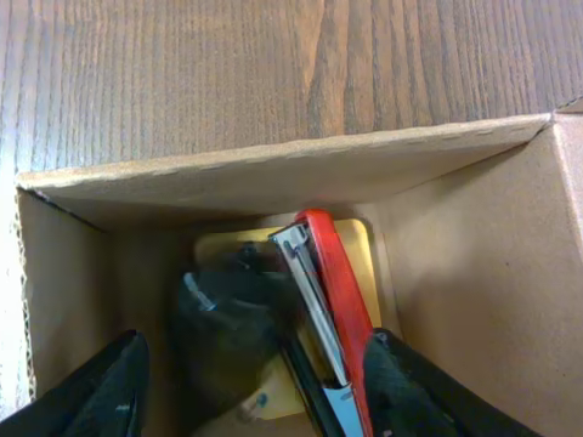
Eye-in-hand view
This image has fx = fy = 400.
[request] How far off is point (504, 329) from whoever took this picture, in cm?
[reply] 13.2 centimetres
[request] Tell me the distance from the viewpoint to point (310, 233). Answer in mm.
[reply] 159 millimetres
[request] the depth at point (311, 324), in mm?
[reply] 156 millimetres
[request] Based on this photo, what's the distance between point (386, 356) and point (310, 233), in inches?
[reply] 3.2 inches
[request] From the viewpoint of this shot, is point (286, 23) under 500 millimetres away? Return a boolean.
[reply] true
